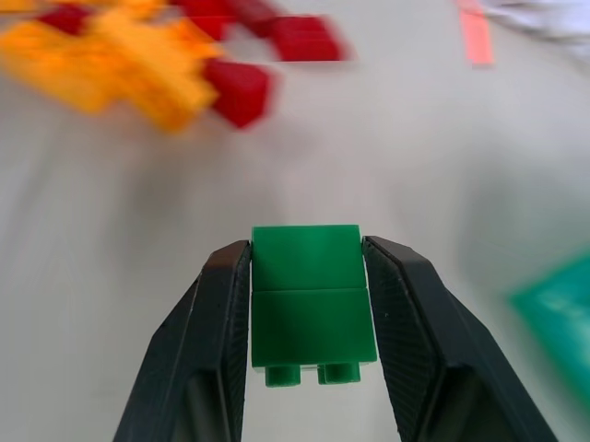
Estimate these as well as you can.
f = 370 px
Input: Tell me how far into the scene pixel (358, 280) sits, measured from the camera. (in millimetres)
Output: 97 mm
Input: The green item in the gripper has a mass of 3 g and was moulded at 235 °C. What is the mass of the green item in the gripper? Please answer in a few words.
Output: 3 g
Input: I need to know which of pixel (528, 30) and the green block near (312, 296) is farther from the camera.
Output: Pixel (528, 30)
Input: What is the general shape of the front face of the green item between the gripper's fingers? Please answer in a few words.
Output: Roughly rectangular
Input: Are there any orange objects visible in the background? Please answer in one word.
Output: Yes
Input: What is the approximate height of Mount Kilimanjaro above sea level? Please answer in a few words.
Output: About 5,895 metres
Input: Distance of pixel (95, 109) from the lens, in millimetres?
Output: 205 mm
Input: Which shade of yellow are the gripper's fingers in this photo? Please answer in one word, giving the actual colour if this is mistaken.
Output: Black
